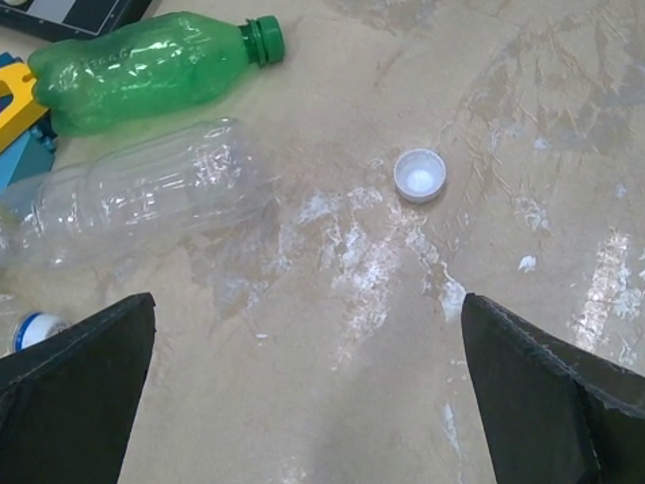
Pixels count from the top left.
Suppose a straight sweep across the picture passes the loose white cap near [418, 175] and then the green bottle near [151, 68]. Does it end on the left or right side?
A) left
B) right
A)
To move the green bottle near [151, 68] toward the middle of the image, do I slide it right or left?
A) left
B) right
B)
